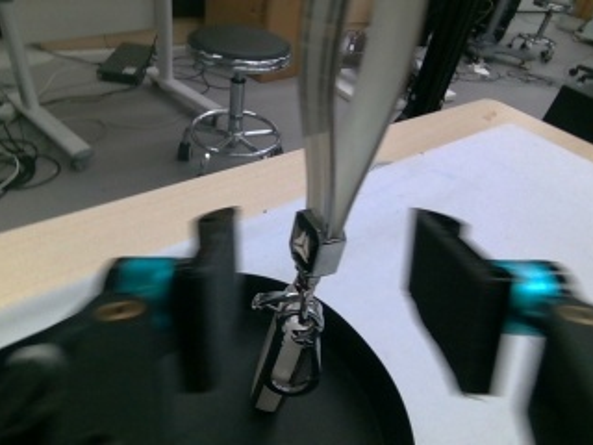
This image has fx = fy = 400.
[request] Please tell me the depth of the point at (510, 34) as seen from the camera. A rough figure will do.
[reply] Somewhere near 3.8 meters.
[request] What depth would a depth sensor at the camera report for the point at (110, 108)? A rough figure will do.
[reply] The camera is 1.8 meters from the point at (110, 108).
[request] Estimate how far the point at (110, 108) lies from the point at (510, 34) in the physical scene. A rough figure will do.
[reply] Roughly 3.7 meters.
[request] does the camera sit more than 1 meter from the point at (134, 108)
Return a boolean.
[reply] True
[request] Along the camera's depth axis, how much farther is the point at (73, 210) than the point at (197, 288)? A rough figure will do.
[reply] Depth difference is 1.2 meters.
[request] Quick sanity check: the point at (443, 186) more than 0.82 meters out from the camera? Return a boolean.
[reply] False
